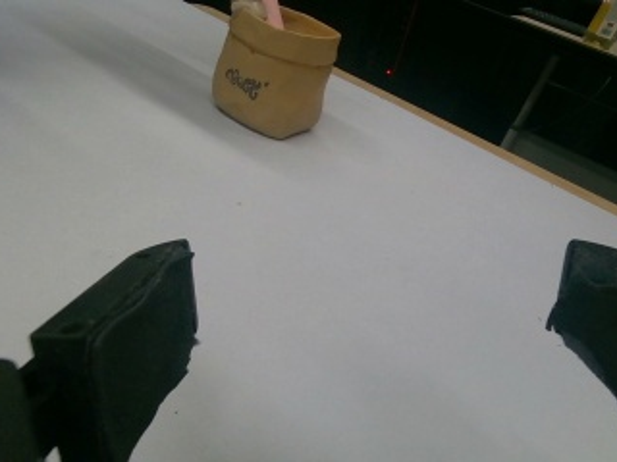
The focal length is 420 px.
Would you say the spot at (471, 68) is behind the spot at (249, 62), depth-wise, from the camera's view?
Yes
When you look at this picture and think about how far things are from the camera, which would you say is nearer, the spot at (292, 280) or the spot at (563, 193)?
The spot at (292, 280)
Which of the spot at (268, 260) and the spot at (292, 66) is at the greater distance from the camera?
The spot at (292, 66)
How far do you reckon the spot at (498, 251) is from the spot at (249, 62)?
210 millimetres
